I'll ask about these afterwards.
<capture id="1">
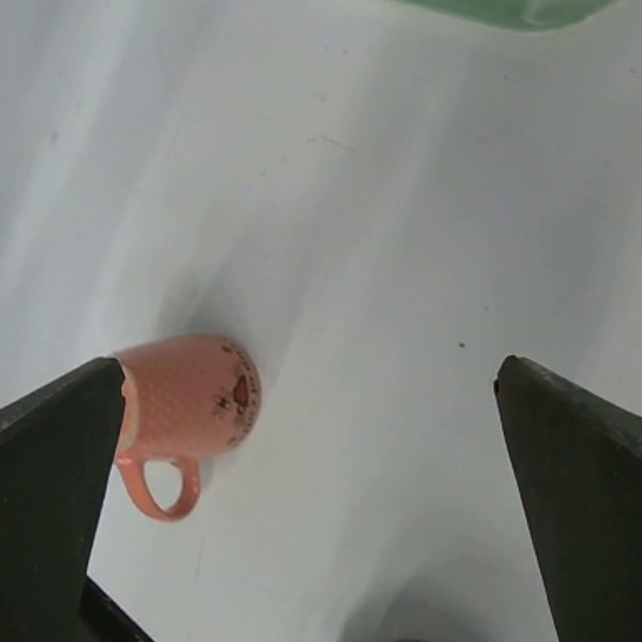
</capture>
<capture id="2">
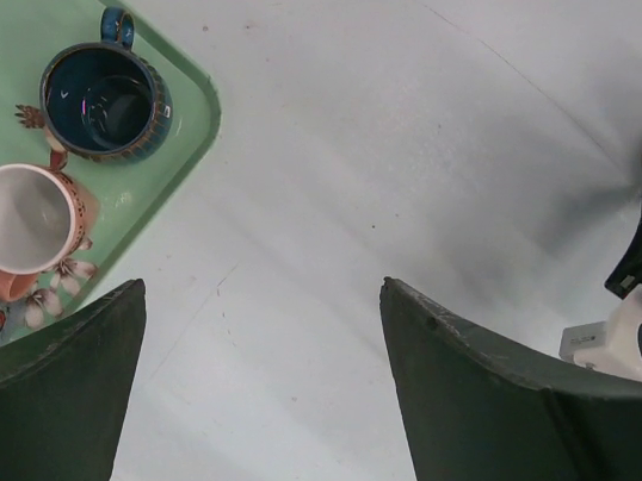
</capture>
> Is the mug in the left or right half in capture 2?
left
